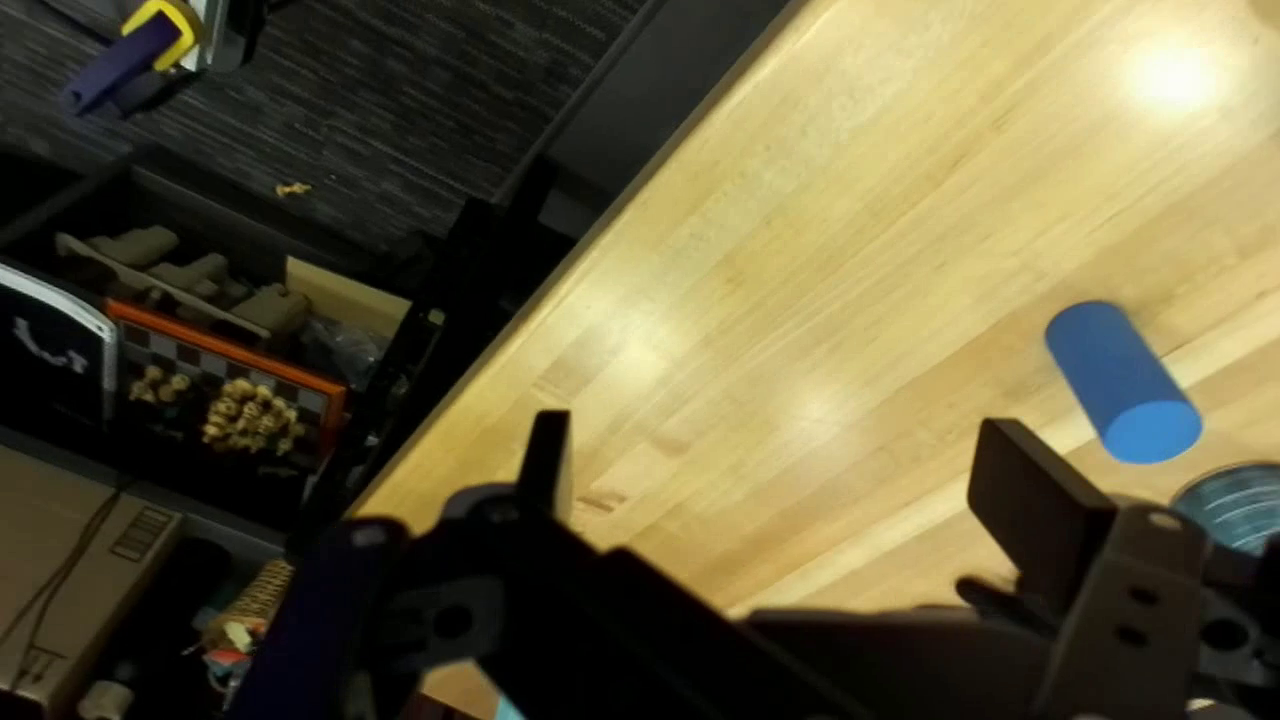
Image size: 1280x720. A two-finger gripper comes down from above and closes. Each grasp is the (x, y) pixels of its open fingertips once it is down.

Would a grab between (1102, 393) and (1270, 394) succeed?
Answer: No

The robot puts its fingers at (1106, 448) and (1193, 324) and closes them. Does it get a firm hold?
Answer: Yes

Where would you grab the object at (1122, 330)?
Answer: [[1059, 415], [1195, 359]]

